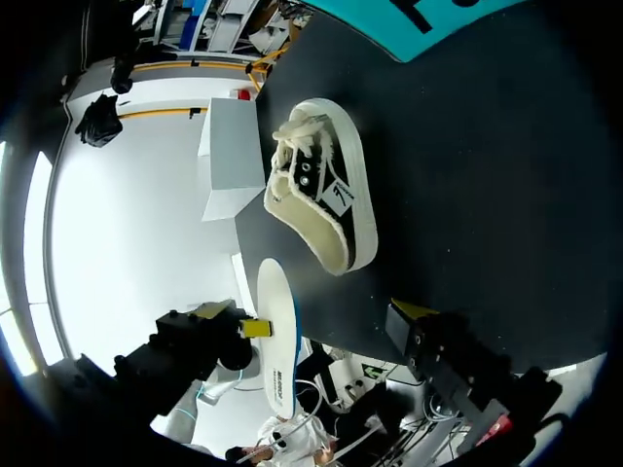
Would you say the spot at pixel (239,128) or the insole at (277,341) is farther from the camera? spot at pixel (239,128)
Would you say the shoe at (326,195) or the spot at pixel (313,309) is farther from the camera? spot at pixel (313,309)
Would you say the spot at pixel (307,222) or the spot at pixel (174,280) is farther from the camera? spot at pixel (174,280)
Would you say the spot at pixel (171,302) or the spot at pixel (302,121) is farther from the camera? spot at pixel (171,302)
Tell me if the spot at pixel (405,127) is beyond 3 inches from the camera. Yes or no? yes
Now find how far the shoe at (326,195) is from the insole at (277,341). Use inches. 7.3
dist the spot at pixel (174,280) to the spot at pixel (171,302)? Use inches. 6.5
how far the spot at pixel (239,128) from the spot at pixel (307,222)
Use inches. 15.3
